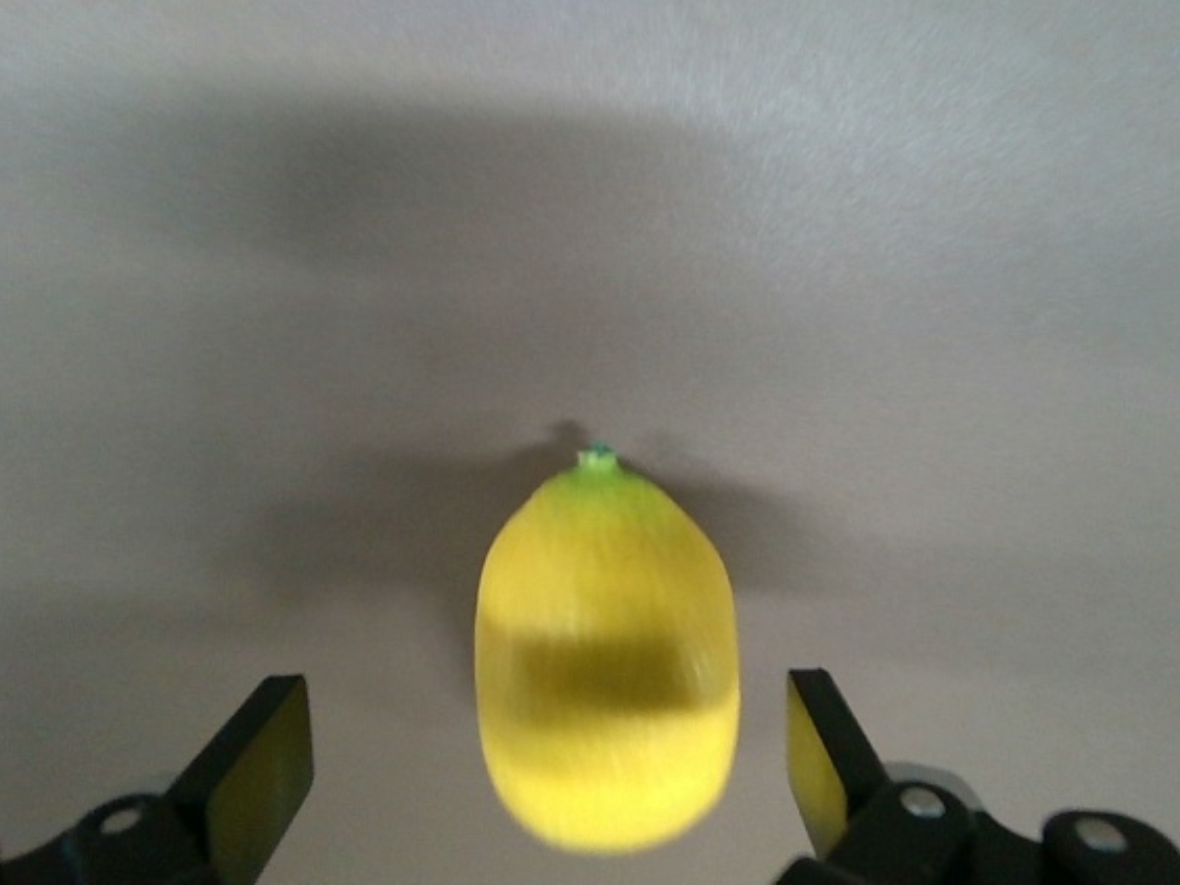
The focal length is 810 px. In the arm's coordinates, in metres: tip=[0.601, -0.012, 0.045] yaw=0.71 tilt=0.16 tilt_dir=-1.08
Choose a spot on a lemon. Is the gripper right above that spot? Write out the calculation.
Lemon: at (603, 660)
Where the gripper would land: (550, 680)
Offset right in the image ≈ 0.011 m
Offset up in the image ≈ 0.008 m
Image right, in the arm's axes = (cos(yaw), sin(yaw)) = (cos(0.71), sin(0.71)) = (0.758, 0.652)
Image up, in the arm's axes = (-sin(yaw), cos(yaw)) = (-0.652, 0.758)
Move = offset right × image right + offset up × image up = 0.011 × (0.758, 0.652) + 0.008 × (-0.652, 0.758) = (0.003, 0.013) m
Target = tip + move = (0.601, -0.012) + (0.003, 0.013) = (0.604, 0.001) m
Distance to move = √(0.003² + 0.013²) = 0.013 m
Lined up (within 0.02 m)? 0.013 < 0.02, so yes
